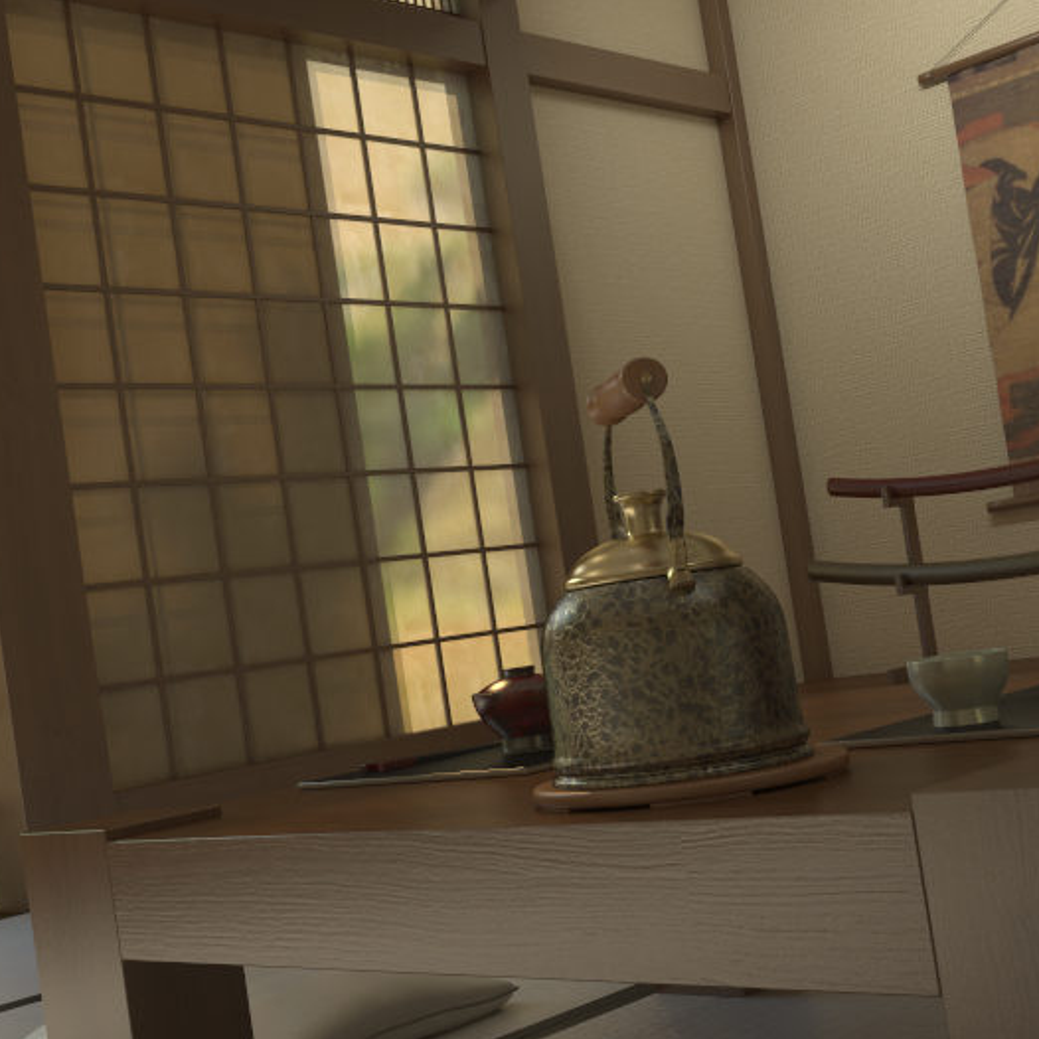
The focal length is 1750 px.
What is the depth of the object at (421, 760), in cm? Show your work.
Endpoints: (359, 771), (498, 747)
Actual size ≈ 14.7 cm
Apparent size = √((498 - 359)² + (771 - 747)²) = 141 px
Distance = focal length × actual size / apparent size = 1750 × 14.7 / 141 = 182.4 cm
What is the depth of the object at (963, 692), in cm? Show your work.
Endpoints: (907, 674), (1007, 674)
Actual size ≈ 7.7 cm
Apparent size = 1007 - 907 = 100 px
Distance = focal length × actual size / apparent size = 1750 × 7.7 / 100 = 134.8 cm
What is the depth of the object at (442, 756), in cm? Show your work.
Endpoints: (364, 767), (502, 753)
Actual size ≈ 14.3 cm
Apparent size = √((502 - 364)² + (767 - 753)²) = 139 px
Distance = focal length × actual size / apparent size = 1750 × 14.3 / 139 = 180.0 cm
